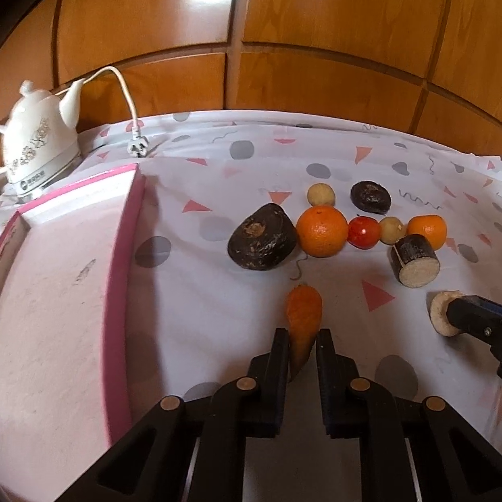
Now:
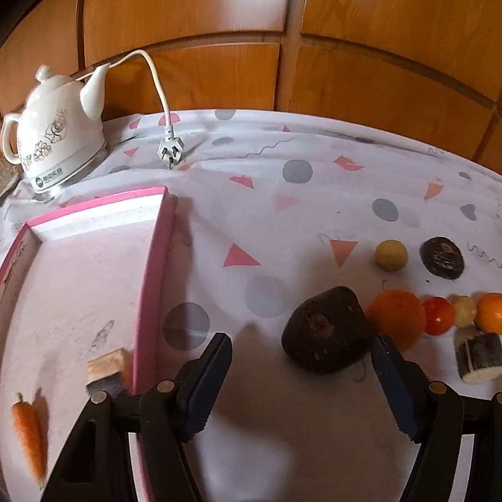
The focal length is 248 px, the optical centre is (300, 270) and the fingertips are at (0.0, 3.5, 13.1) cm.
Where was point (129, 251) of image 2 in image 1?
[106, 215]
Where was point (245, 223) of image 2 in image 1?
[200, 188]
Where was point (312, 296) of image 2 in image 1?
[249, 216]
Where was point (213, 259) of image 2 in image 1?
[175, 209]
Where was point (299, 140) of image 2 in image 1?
[245, 130]
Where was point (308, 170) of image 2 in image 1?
[250, 147]
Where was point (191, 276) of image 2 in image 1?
[157, 223]
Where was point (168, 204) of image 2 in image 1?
[139, 176]
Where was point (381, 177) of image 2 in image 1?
[313, 146]
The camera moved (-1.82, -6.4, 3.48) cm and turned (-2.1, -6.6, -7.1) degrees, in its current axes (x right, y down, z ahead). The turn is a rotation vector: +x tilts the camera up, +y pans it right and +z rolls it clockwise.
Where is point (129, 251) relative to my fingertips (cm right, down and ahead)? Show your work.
Same point in image 1: (106, 215)
Lens distortion: too large to triangulate
Depth by eye: about 15.8 cm
Right of the camera: about -13.2 cm
Down from the camera: about -1.4 cm
From the fingertips = (right, down, depth) - fingertips = (-13.2, -1.4, 15.8) - (0.0, 3.5, 13.1) = (-13.2, -4.9, 2.7) cm
Between the fingers? no
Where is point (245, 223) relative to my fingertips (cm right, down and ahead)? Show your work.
Same point in image 1: (200, 188)
Lens distortion: too large to triangulate
Depth by eye: about 19.4 cm
Right of the camera = (x - centre x) * depth / focal length = (245 - 300) * 19.4 / 248 = -4.3 cm
Down from the camera = (y - centre y) * depth / focal length = (223 - 270) * 19.4 / 248 = -3.7 cm
From the fingertips = (right, down, depth) - fingertips = (-4.3, -3.7, 19.4) - (0.0, 3.5, 13.1) = (-4.3, -7.2, 6.3) cm
Between the fingers? no
